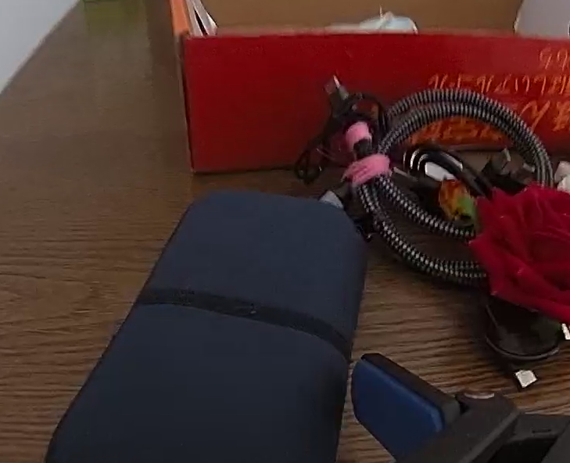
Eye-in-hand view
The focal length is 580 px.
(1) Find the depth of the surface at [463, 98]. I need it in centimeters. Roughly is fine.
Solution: 25
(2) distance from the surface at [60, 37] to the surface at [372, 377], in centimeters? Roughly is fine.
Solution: 46
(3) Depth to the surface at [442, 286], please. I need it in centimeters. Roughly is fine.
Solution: 22
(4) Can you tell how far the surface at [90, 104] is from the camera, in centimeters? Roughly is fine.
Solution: 36
